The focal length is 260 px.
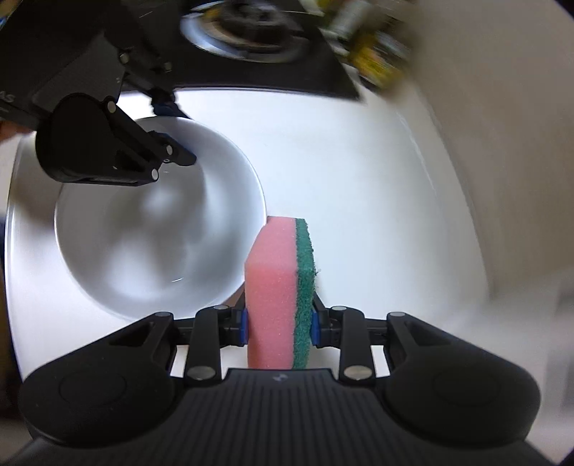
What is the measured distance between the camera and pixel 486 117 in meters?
0.26

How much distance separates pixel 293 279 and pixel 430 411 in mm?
74

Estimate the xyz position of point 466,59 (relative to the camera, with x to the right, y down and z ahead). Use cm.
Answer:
(27.5, -25.1, 25.7)

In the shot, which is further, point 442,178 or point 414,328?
point 442,178

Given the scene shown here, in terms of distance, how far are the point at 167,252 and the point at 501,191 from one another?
1.319 ft

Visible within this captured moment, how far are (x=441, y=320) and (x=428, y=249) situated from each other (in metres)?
0.11

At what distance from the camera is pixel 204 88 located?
288 mm

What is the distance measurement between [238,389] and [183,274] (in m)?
0.18

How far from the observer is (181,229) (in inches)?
8.72

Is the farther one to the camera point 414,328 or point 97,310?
point 97,310

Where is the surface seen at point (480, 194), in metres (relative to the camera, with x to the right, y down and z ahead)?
(0.284, -0.052, 0.297)

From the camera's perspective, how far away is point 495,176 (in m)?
0.27

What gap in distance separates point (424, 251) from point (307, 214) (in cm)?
18.9

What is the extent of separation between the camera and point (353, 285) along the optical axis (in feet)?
0.94

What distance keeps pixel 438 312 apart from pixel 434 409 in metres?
0.35

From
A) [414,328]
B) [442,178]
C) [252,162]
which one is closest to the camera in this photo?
[414,328]

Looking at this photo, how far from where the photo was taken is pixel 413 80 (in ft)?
1.20

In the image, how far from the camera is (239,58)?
0.31 meters

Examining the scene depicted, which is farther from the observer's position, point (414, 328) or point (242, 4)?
point (242, 4)

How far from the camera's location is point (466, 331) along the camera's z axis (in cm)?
27.9

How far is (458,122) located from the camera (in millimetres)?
307

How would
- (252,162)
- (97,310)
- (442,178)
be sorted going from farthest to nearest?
1. (442,178)
2. (252,162)
3. (97,310)

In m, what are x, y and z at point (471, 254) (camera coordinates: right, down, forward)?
(0.281, 0.034, 0.315)
